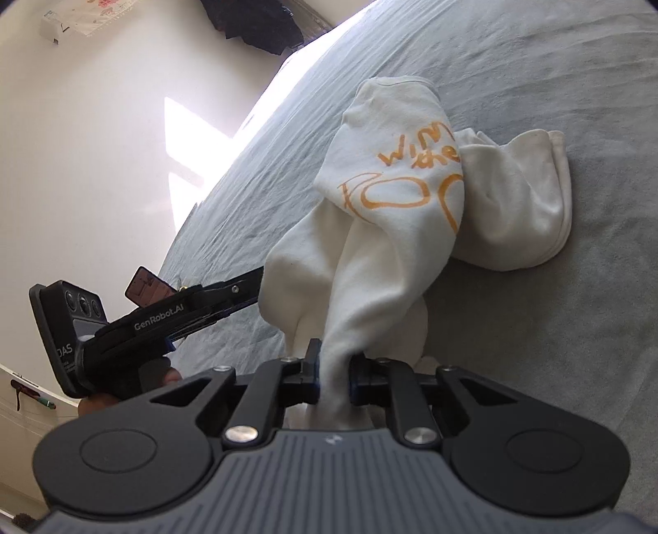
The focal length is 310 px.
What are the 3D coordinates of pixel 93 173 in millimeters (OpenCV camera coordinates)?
(-1379, -576, 1300)

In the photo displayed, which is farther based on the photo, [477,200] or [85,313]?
[85,313]

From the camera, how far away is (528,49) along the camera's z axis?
223 mm

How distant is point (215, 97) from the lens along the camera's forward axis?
5.938 ft

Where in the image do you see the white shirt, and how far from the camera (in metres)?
[395,230], 0.108 metres

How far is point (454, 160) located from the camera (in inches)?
4.82

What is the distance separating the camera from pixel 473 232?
0.490 feet

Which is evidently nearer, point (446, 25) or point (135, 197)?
point (446, 25)

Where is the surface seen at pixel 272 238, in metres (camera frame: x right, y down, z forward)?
(-0.088, -0.050, 0.444)

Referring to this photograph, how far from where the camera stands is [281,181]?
20.86 inches

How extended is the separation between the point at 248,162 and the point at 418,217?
0.818m

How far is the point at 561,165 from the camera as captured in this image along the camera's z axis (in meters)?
0.153

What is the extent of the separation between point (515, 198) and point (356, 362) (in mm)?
123

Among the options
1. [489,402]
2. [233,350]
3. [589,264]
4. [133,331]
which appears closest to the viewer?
[489,402]

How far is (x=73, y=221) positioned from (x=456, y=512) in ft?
6.298

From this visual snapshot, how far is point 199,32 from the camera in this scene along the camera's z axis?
1.659m

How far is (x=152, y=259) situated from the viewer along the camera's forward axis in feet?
5.099

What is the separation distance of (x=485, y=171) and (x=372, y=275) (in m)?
0.092
